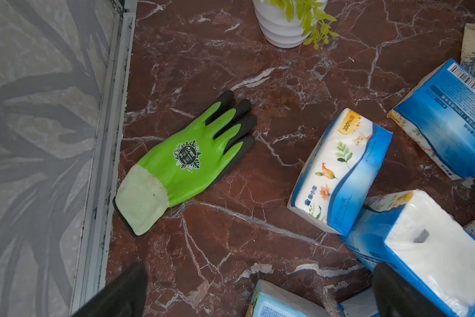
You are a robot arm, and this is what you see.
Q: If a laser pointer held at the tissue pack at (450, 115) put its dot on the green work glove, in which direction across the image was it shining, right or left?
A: left
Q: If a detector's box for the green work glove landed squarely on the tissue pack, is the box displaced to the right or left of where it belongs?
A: right
